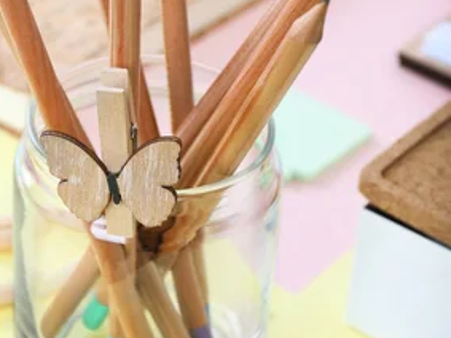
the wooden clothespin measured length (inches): 2
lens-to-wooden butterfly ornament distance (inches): 21
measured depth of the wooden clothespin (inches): 21
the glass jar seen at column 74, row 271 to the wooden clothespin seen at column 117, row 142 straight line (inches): 3
